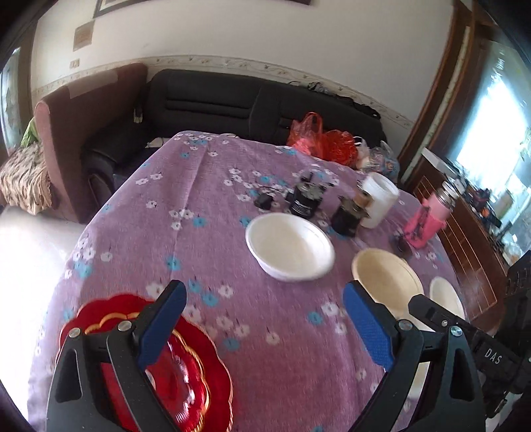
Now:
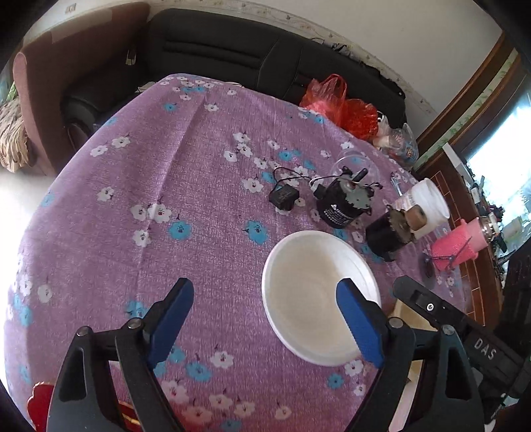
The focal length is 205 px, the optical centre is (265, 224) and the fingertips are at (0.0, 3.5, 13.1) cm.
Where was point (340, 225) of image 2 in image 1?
[305, 215]
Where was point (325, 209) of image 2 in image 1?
[293, 205]
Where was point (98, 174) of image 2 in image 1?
[145, 194]
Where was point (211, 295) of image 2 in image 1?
[219, 252]
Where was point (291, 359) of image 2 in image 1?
[275, 294]
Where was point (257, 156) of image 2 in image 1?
[245, 181]
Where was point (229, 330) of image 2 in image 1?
[230, 271]
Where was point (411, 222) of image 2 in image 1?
[358, 202]
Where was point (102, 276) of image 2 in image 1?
[151, 245]
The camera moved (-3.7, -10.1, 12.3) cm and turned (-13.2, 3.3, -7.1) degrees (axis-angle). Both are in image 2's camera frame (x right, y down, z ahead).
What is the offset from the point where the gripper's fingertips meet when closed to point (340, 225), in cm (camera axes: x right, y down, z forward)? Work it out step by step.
Same point in image 1: (305, 215)
Lens distortion: small
Corrected for the turn = (305, 215) rotated by (13.2, -3.3, 7.1) degrees = (298, 171)
Parallax in y = 171 - 225 = -54 px
Pixels from centre = 171 - 224 = -53 px
Depth = (focal length × move down - pixels from centre × move ahead) / parallax = (205 × (-10.1) - (-53) × 12.3) / (-54) = (-2070.5 - (-651.9)) / (-54) = -1418.6 / (-54) = 26.3 cm
Right of the camera ≈ 10.1 cm
Down from the camera ≈ 0.2 cm
Offset = (right, down, depth) - fingertips = (10.1, 0.2, 26.3) - (0.0, 3.5, 13.1) = (10.1, -3.3, 13.2) cm
Would the fingertips close on that exact spot? no
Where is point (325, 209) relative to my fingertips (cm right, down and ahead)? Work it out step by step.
Same point in image 1: (293, 205)
Lens distortion: small
Corrected for the turn = (293, 205) rotated by (13.2, -3.3, 7.1) degrees = (287, 159)
Parallax in y = 159 - 209 = -50 px
Pixels from centre = 159 - 224 = -65 px
Depth = (focal length × move down - pixels from centre × move ahead) / parallax = (205 × (-10.1) - (-65) × 12.3) / (-50) = (-2070.5 - (-799.5)) / (-50) = -1271 / (-50) = 25.4 cm
Right of the camera ≈ 7.8 cm
Down from the camera ≈ -1.9 cm
Offset = (right, down, depth) - fingertips = (7.8, -1.9, 25.4) - (0.0, 3.5, 13.1) = (7.8, -5.4, 12.3) cm
Would the fingertips close on that exact spot? no
